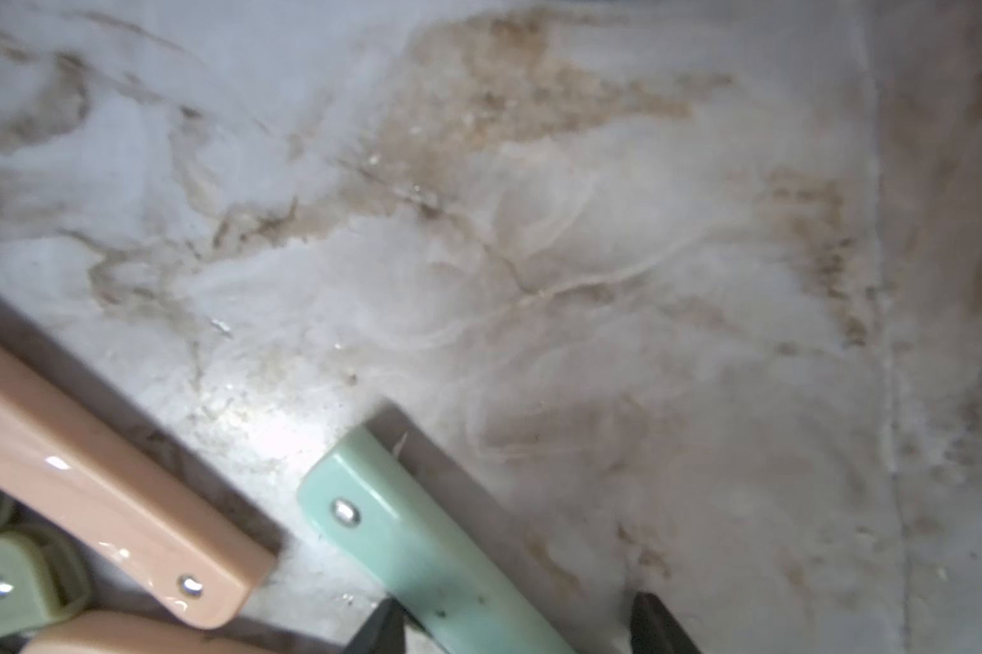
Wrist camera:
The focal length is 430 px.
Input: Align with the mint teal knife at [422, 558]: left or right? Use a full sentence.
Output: The side of the gripper that the mint teal knife at [422, 558] is on is the left.
